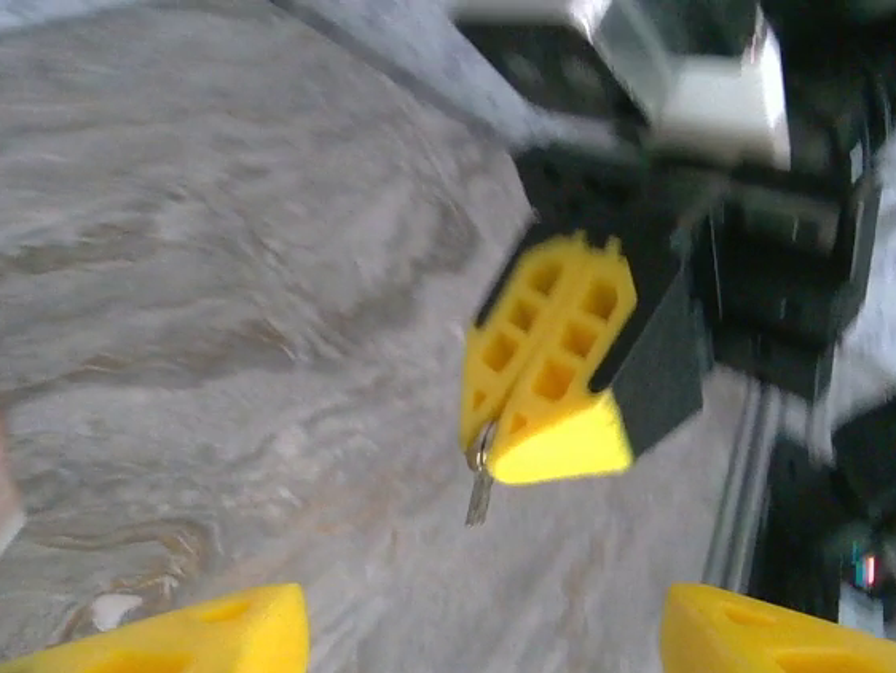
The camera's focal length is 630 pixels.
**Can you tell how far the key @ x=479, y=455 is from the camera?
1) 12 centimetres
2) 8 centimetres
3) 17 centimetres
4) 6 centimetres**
3)

